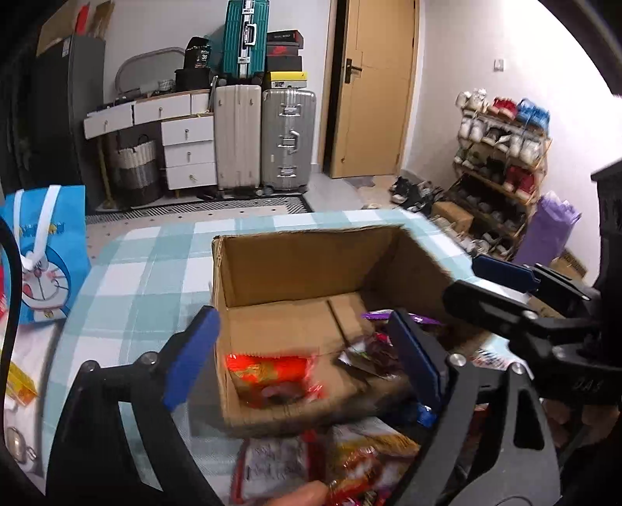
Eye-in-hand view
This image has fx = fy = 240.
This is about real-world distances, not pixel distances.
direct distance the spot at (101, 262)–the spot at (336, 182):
2.10 metres
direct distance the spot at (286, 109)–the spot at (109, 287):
1.59 metres
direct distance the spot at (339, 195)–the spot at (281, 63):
1.19 metres
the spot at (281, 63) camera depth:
1.43 metres
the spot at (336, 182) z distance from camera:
2.23 metres
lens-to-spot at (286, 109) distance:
1.51 metres
